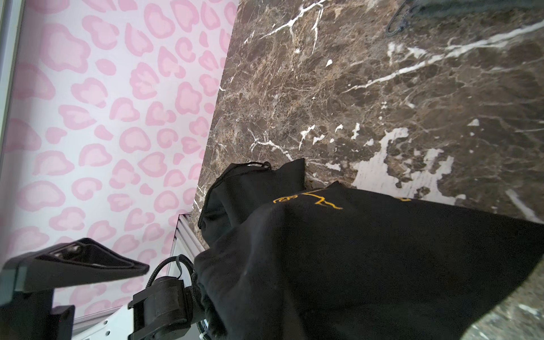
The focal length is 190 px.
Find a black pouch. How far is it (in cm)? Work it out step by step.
Pixel: (248, 186)
Edges: (199, 217), (296, 159)
Size in pixels = √((296 - 199)² + (217 - 159)²) = 113 px
Real size ≈ 18.9 cm
Distance from the camera = focal length × real size / size in pixels = 190 × 18.9 / 113 = 31.8 cm
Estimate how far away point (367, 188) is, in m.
0.23
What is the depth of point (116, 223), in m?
0.54
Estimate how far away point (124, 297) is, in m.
0.60
